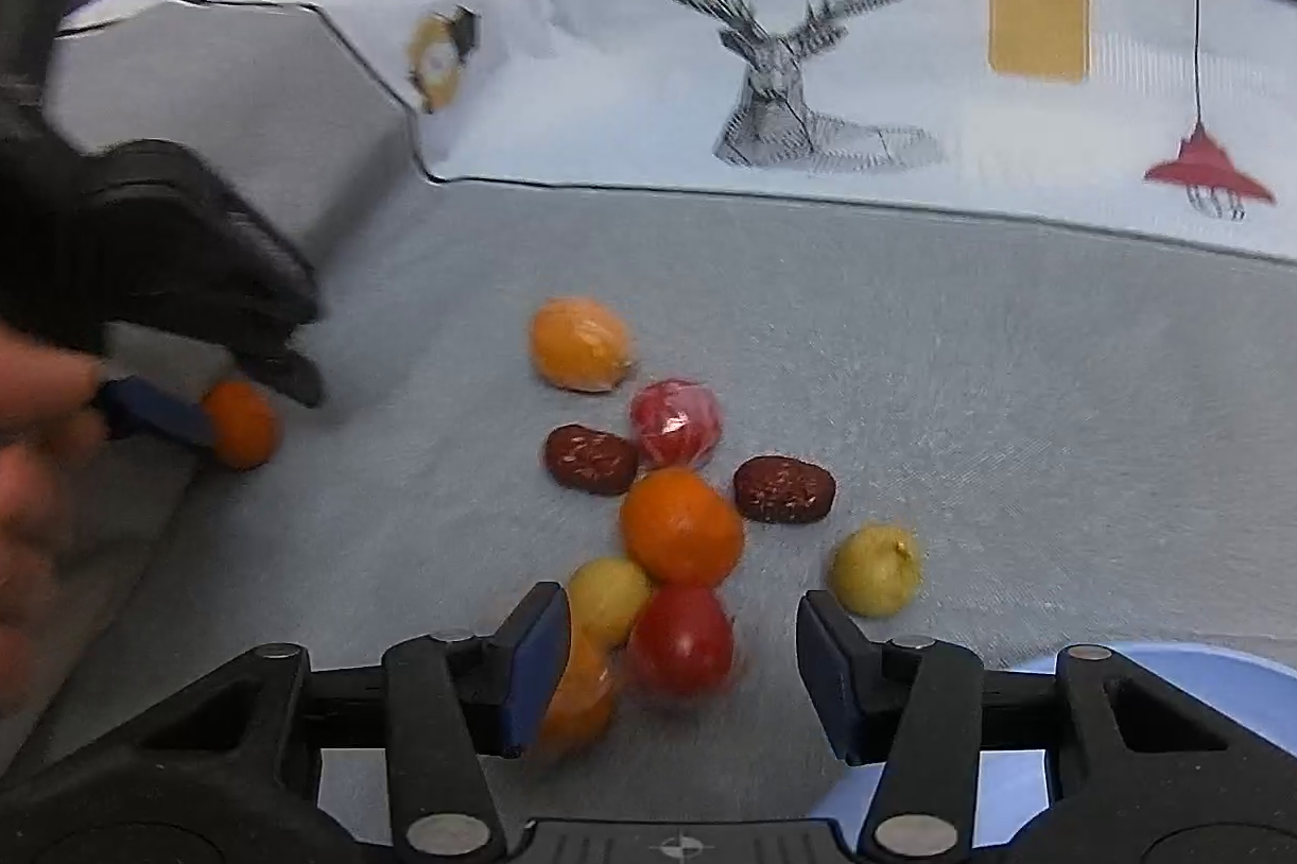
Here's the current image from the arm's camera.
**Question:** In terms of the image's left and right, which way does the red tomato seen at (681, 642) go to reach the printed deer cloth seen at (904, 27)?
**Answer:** right

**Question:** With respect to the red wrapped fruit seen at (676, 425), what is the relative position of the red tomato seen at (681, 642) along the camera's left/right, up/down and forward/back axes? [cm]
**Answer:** 0.2 to the right / 5.8 down / 5.6 back

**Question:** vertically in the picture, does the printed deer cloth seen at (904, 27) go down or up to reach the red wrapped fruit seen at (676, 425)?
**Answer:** down

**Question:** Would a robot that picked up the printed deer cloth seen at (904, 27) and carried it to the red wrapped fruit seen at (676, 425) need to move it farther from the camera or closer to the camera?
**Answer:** closer

